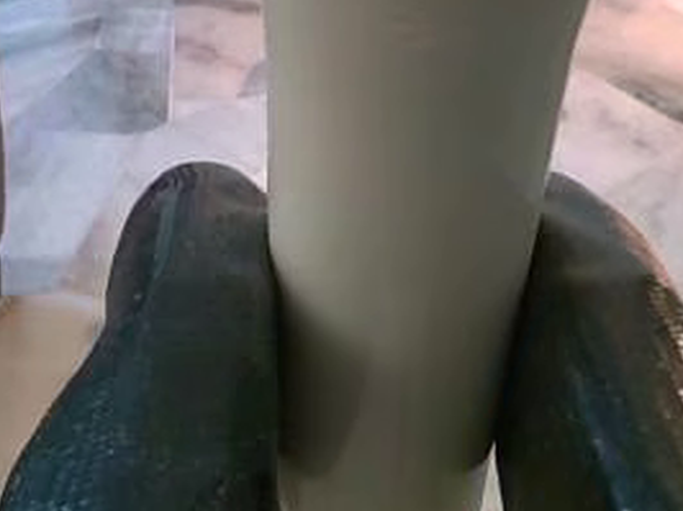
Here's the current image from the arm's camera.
* **distance from camera to point <494, 47>:** 6.4 cm
* **direct distance point <419, 88>–point <293, 199>:** 1.4 cm
* **depth reading for point <553, 227>:** 8.7 cm
* **closer: point <386, 11> or point <517, 335>:** Point <386, 11>
* **lens-to-point <293, 199> distance:** 7.4 cm
* **d(point <517, 335>, point <514, 175>):** 1.7 cm
